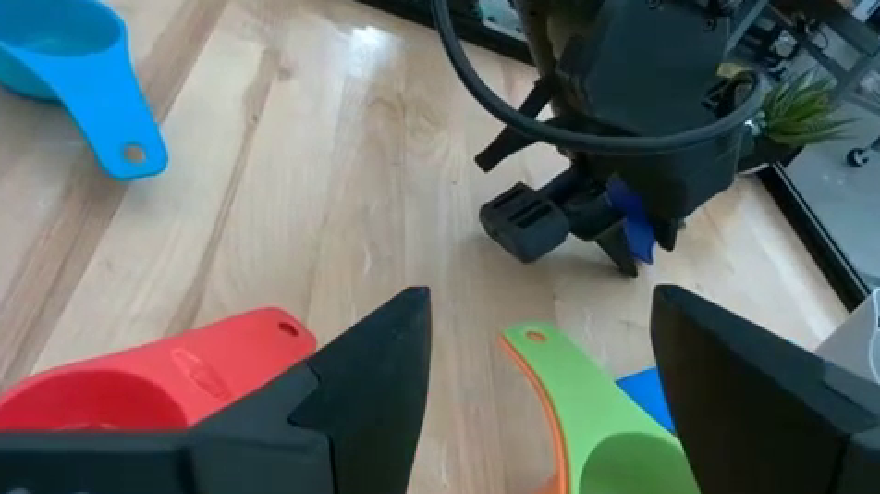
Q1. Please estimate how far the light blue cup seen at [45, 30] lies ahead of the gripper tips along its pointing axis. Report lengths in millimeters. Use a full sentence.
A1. Measured along the approach axis, the fingertips are short of the light blue cup seen at [45, 30] by 224 millimeters.

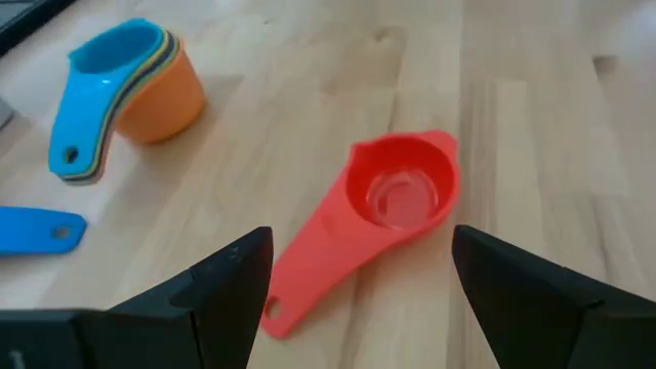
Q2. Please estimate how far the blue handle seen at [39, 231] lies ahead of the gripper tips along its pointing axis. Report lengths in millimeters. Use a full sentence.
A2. Measured along the approach axis, the fingertips are short of the blue handle seen at [39, 231] by 96 millimeters.

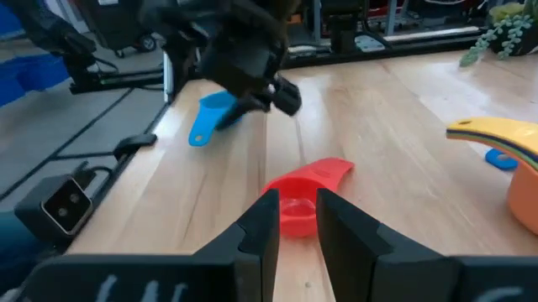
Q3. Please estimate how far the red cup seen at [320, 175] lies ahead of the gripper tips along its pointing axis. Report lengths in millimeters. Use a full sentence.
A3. Measured along the approach axis, the fingertips are short of the red cup seen at [320, 175] by 134 millimeters.

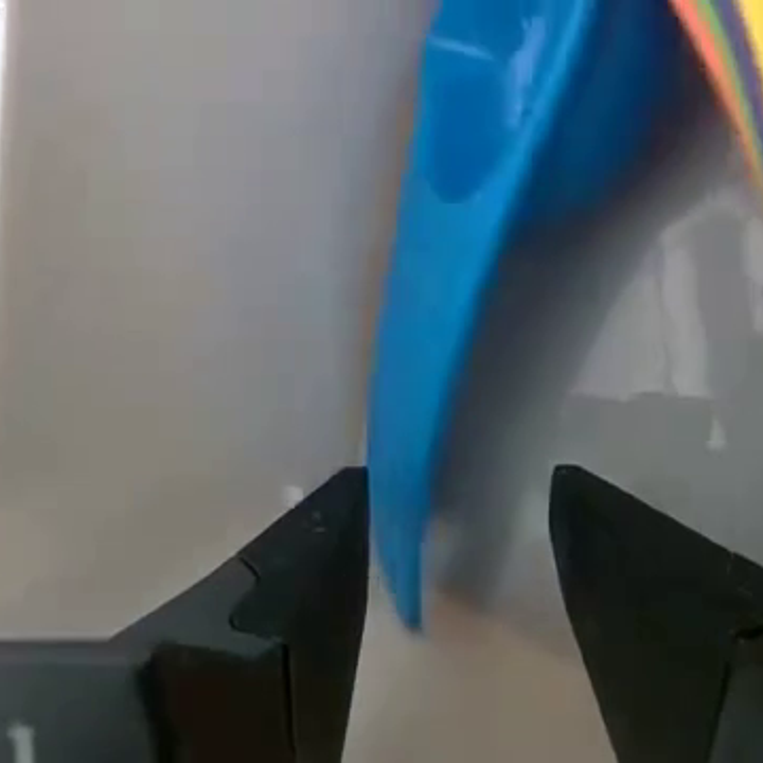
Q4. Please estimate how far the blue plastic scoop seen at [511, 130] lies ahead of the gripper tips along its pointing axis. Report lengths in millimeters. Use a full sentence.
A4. Measured along the approach axis, the fingertips are short of the blue plastic scoop seen at [511, 130] by 12 millimeters.

